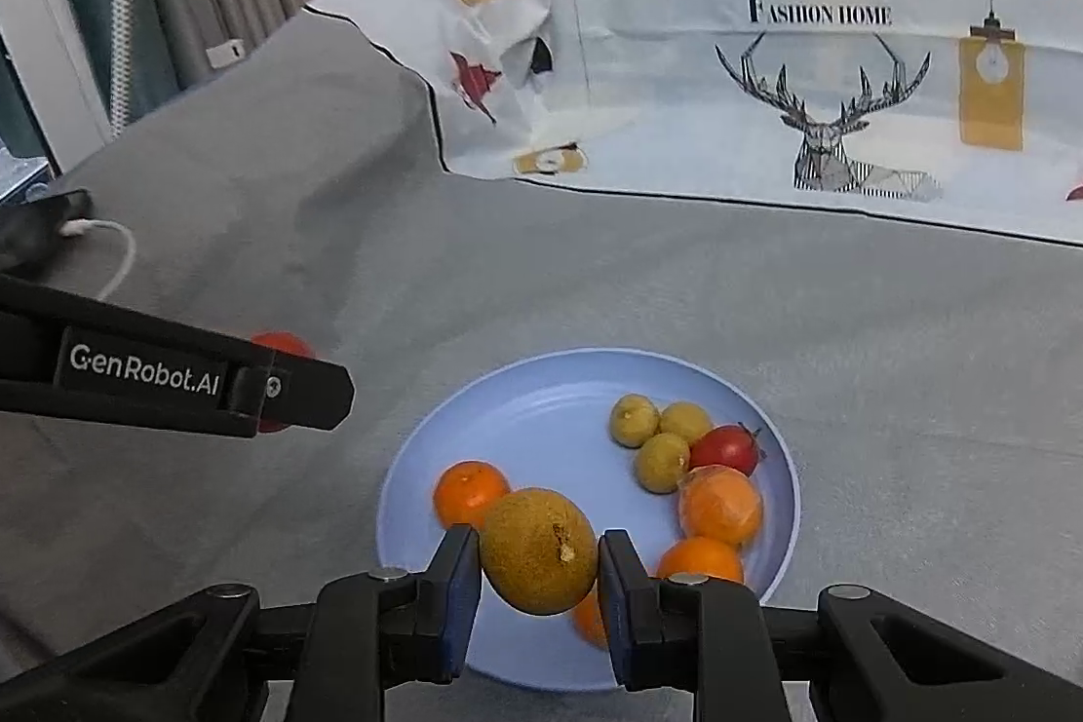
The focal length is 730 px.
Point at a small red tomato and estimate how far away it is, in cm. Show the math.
Pixel: (733, 448)
Endpoints: (693, 445), (758, 450)
Apparent size = √((758 − 693)² + (450 − 445)²) = 65 px
Real size ≈ 3.1 cm
Depth = focal length × real size ÷ apparent size = 730 × 3.1 ÷ 65 = 34.8 cm
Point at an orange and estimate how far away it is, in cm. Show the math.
Pixel: (468, 487)
Endpoints: (442, 524), (490, 465)
Apparent size = √((490 − 442)² + (524 − 465)²) = 76 px
Real size ≈ 3.6 cm
Depth = focal length × real size ÷ apparent size = 730 × 3.6 ÷ 76 = 34.6 cm
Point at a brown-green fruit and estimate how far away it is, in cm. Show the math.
Pixel: (538, 540)
Endpoints: (538, 488), (538, 615)
Apparent size = 615 − 488 = 127 px
Real size ≈ 2.3 cm
Depth = focal length × real size ÷ apparent size = 730 × 2.3 ÷ 127 = 13.2 cm
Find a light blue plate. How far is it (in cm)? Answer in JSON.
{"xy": [533, 417], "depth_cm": 39.3}
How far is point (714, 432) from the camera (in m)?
0.340
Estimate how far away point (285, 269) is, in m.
0.433
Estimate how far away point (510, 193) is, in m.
0.582
